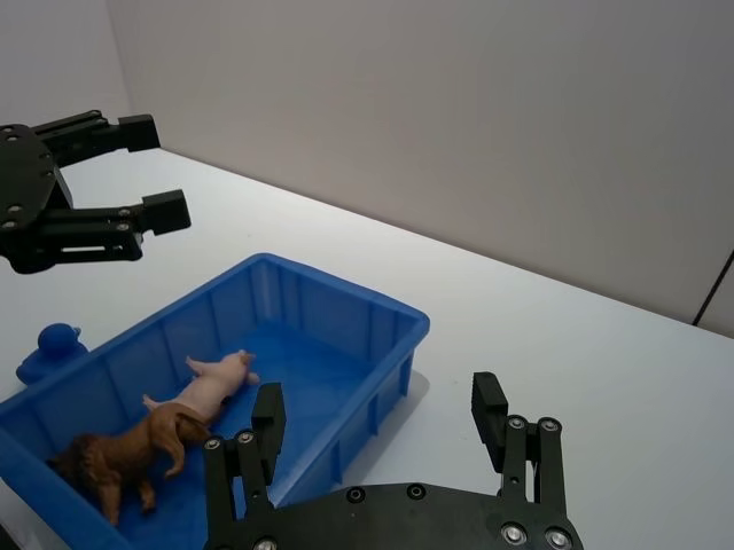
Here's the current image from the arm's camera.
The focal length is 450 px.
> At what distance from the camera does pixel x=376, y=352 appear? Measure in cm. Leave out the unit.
38.9
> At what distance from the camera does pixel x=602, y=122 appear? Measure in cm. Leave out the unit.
43.6
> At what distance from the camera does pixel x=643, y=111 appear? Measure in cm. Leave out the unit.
41.3
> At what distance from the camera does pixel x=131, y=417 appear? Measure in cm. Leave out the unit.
33.8
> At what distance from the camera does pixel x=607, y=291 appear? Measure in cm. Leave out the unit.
50.8
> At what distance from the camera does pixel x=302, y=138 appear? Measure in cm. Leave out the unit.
65.4
